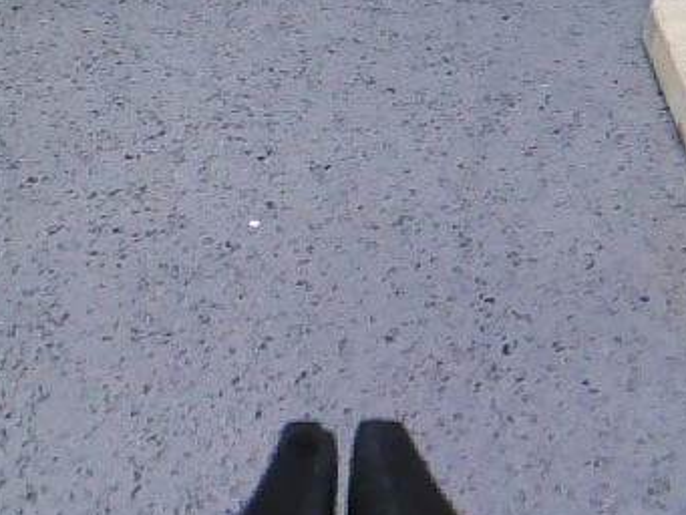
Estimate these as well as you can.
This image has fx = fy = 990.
Is the spot at pixel (654, 355) farther from the camera than the point @ (105, 172), or is it the other way around? -> the point @ (105, 172)
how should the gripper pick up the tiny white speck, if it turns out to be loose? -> line the fingertips up on either side of it, lower gently until they just touch the surface, then close slowly.
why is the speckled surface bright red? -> it isn't red, it's a bluish grey with dark speckles.
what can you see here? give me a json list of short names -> ["speckled grey surface", "black gripper fingers", "small white speck", "pale beige edge of an object"]
The spot at pixel (371, 103) — depth? No need to be exact. -> 14 in
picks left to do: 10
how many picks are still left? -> there are 10 picks left.
